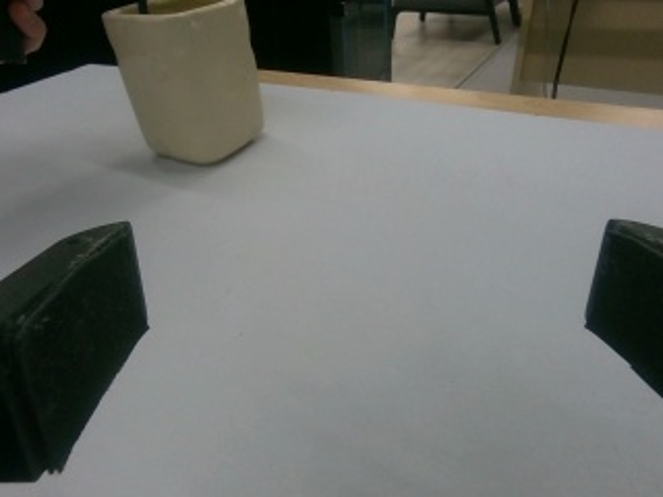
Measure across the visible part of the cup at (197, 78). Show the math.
Actual size ~ 9.7 cm
Endpoints: (127, 92), (255, 67)
Apparent size = sqrt((255 - 127)**2 + (92 - 67)**2) = 130 px
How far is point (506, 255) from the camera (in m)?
0.240
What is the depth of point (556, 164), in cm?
31.2
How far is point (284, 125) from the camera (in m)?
0.407
